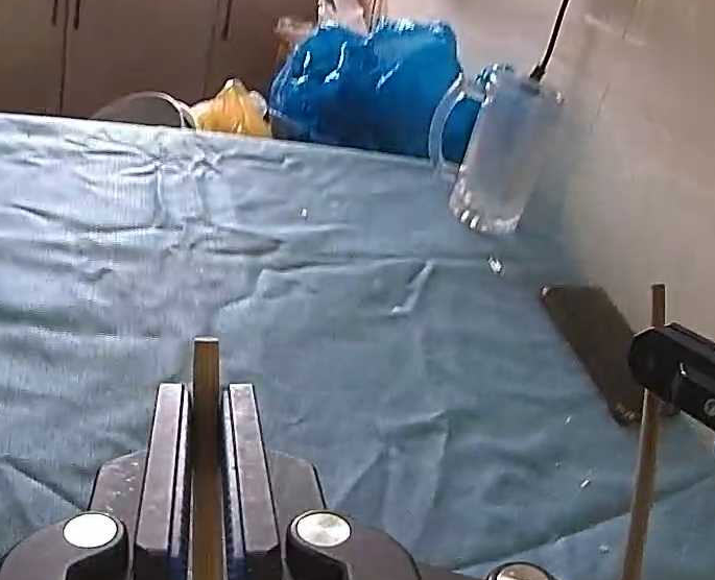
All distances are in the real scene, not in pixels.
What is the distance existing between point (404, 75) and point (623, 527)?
2.158ft

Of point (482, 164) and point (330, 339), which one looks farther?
point (482, 164)

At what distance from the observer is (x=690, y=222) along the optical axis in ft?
2.075

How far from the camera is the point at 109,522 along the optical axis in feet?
0.259

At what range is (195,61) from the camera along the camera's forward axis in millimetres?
1487

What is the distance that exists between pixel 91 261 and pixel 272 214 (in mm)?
178

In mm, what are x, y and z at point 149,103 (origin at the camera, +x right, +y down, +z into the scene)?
(-318, -291, 932)

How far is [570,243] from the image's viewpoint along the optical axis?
0.821 metres

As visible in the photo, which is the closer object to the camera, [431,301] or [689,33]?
[431,301]

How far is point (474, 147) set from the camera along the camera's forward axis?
2.122 ft

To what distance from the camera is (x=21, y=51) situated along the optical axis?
1.326 m

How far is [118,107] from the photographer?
0.942 meters

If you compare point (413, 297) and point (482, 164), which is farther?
point (482, 164)

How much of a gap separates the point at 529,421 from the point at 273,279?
219mm

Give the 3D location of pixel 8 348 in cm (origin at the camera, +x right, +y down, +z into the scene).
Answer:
(-20.7, 3.9, 34.5)

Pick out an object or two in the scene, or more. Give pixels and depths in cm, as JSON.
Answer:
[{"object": "blue cloth", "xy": [214, 261], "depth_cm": 48.3}]

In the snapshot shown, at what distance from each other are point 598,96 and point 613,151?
7.6 cm

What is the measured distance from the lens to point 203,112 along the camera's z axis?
97.5 cm
